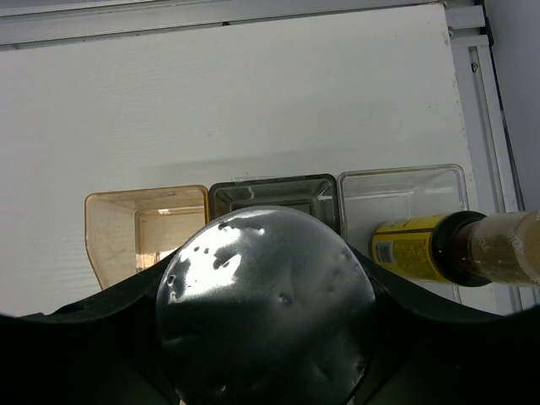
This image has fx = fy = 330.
- Ranking the spot at pixel (126, 167) and the yellow-labelled bottle @ (418, 249) by distance from the camera, which comes out farther?
- The more distant is the spot at pixel (126, 167).
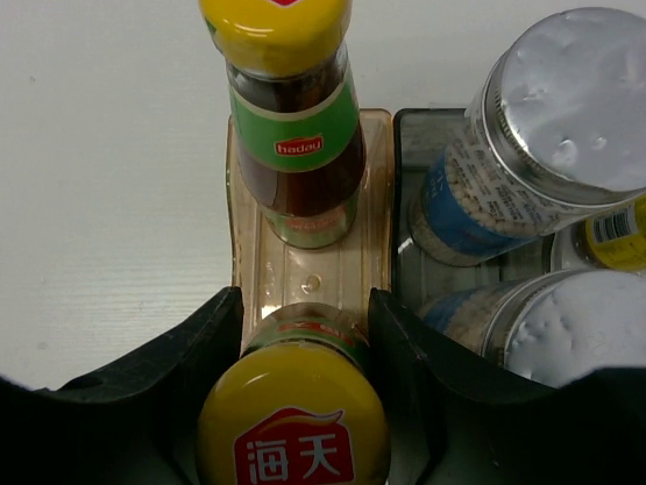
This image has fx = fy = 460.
- Ranking the yellow cap @ (292, 434) and the yellow-labelled bottle @ (634, 230) by distance from the camera, which comes out farther?
- The more distant is the yellow-labelled bottle.
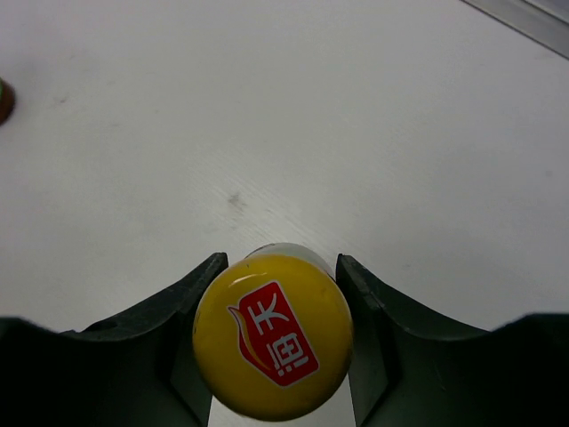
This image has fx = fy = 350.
- Ranking the spot at pixel (65, 261) and the yellow cap @ (274, 345) by distance from the camera, which comes out farther?
- The more distant is the spot at pixel (65, 261).
